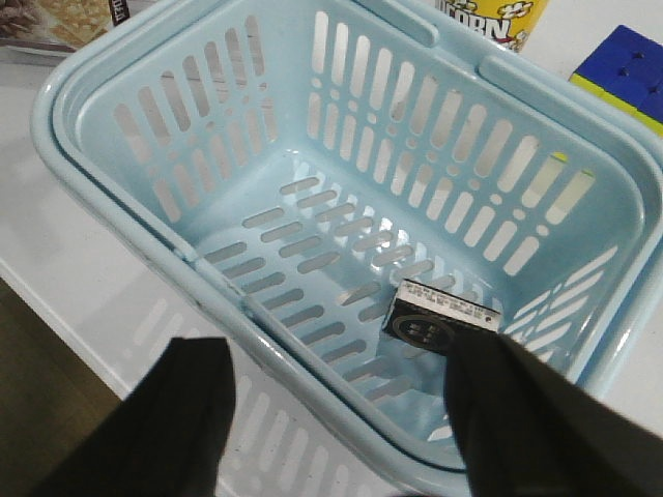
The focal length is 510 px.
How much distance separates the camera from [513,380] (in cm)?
9.5

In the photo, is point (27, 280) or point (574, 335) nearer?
point (574, 335)

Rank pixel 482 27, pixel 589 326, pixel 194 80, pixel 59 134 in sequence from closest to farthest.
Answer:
pixel 589 326
pixel 59 134
pixel 194 80
pixel 482 27

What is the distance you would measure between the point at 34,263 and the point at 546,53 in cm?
55.9

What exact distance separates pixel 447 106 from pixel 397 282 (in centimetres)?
15.0

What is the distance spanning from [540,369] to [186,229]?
37.3cm

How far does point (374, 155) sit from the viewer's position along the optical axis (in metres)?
0.426

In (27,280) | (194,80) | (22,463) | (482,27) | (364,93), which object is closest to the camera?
(194,80)

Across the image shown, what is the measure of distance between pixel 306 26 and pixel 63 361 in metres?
1.087

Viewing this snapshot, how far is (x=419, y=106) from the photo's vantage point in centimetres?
36.1

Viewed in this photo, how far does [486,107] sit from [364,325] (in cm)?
18.7

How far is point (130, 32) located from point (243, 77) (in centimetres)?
10.0

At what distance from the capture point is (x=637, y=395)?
0.396 metres

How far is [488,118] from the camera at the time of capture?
325mm

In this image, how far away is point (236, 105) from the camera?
399 millimetres

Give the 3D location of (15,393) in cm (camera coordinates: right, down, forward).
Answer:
(-69.5, 34.9, 114.1)

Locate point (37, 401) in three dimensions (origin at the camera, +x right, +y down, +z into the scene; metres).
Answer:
(-0.641, 0.363, 1.135)

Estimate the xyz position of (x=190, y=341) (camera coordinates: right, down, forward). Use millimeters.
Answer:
(-29, 22, 109)

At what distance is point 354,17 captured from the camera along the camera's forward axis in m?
0.346

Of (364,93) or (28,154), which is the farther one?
(28,154)

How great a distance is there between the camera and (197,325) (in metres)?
0.408

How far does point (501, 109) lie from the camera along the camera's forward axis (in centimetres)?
31.5

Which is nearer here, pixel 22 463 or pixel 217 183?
pixel 217 183
